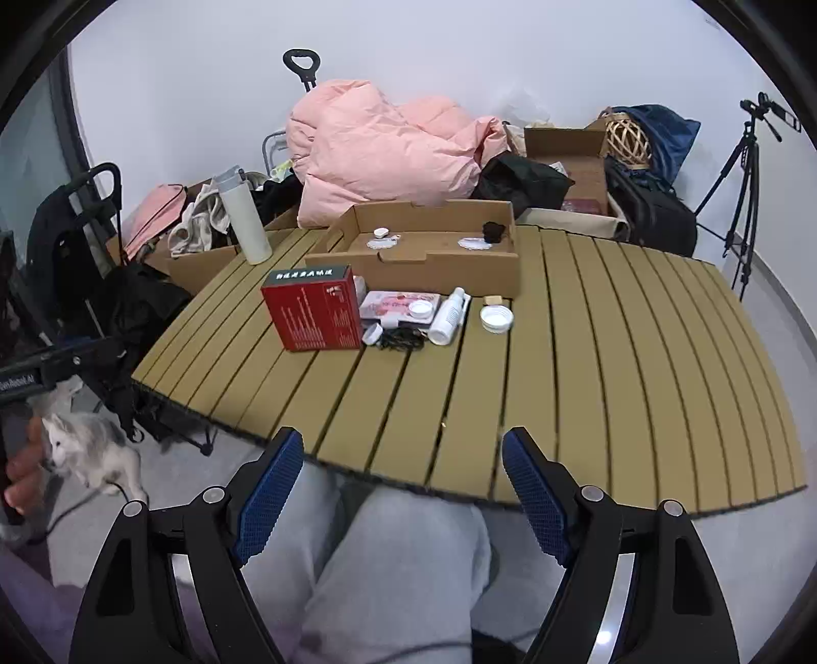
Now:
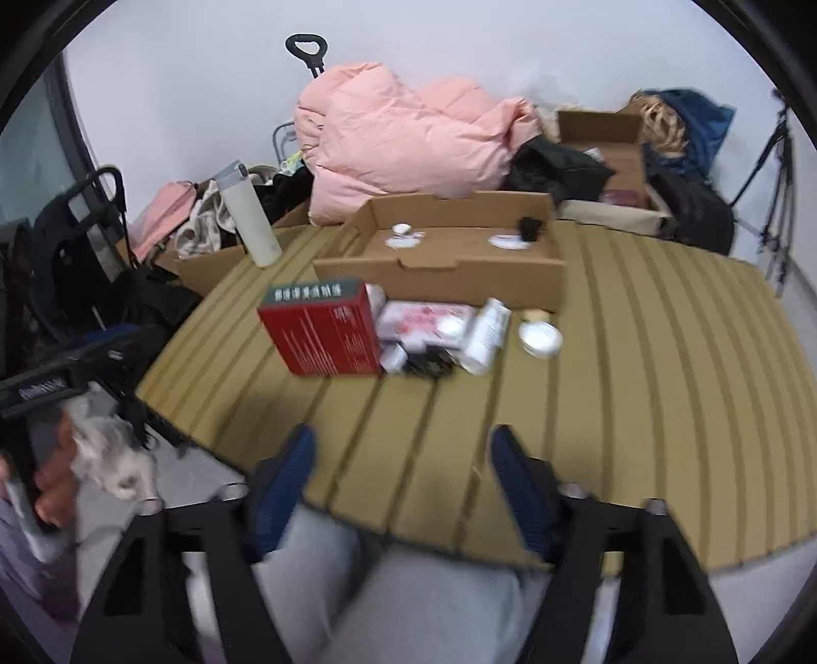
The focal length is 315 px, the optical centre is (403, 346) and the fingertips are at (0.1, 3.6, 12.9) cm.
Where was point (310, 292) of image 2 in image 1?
[306, 274]
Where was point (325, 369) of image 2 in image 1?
[315, 343]
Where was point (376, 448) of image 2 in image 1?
[357, 406]
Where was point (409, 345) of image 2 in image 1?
[386, 323]
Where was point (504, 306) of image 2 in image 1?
[467, 294]
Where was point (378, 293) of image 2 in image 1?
[360, 283]
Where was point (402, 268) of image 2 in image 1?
[381, 261]
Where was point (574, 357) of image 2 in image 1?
[527, 334]
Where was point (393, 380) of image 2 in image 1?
[372, 351]
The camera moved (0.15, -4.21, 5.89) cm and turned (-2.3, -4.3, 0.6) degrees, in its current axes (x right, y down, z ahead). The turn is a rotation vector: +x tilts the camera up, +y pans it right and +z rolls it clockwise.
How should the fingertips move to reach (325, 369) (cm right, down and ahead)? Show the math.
In image 1: (315, 343)
Lens distortion: small
Without the rotation = (315, 343) rotated by (2.3, 4.3, -0.6) degrees = (340, 331)
Shift in y = 331 - 369 = -38 px
Pixels from centre = 331 - 346 = -15 px
Depth = (focal length × move down - pixels from centre × move ahead) / shift = (315 × (-4.21) - (-15) × 5.89) / (-38) = (-1326.15 - (-88.35)) / (-38) = -1237.8 / (-38) = 32.6 cm
Right of the camera ≈ -8.2 cm
Down from the camera ≈ 2.5 cm
From the fingertips = (right, down, depth) - fingertips = (-8.2, 2.5, 32.6) - (0.1, 3.6, 12.9) = (-8.3, -1.1, 19.7) cm
Is that point where the fingertips would close? no
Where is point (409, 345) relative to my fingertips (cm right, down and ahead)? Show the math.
In image 1: (386, 323)
Lens distortion: small
Without the rotation = (386, 323) rotated by (2.3, 4.3, -0.6) degrees = (409, 310)
Shift in y = 310 - 345 = -35 px
Pixels from centre = 310 - 346 = -36 px
Depth = (focal length × move down - pixels from centre × move ahead) / shift = (315 × (-4.21) - (-36) × 5.89) / (-35) = (-1326.15 - (-212.04)) / (-35) = -1114.11 / (-35) = 31.8 cm
Right of the camera = (x - centre x) × depth / focal length = (409 - 403) × 31.8 / 315 = 0.6 cm
Down from the camera = (y - centre y) × depth / focal length = (345 - 346) × 31.8 / 315 = -0.1 cm
From the fingertips = (right, down, depth) - fingertips = (0.6, -0.1, 31.8) - (0.1, 3.6, 12.9) = (0.5, -3.7, 18.9) cm
Is that point where the fingertips would close? no
